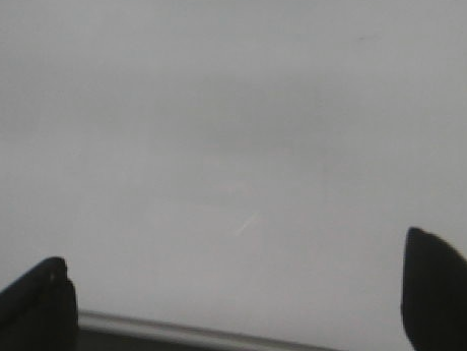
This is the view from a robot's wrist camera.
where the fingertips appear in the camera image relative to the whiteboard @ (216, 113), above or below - Below
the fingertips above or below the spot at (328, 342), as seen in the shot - Above
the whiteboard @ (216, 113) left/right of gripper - Left
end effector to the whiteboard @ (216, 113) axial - 23 cm
